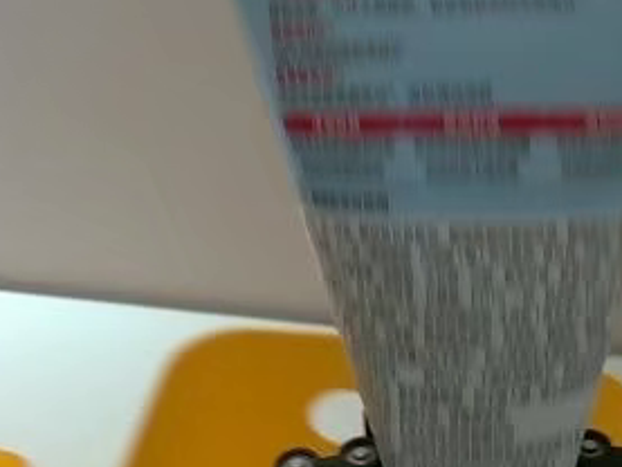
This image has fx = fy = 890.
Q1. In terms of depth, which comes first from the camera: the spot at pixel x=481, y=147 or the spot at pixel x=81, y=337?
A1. the spot at pixel x=481, y=147

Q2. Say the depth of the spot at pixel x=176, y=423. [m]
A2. ~0.366 m

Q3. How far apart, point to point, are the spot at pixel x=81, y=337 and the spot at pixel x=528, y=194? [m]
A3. ~0.483 m

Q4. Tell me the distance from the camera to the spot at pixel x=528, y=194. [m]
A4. ~0.093 m

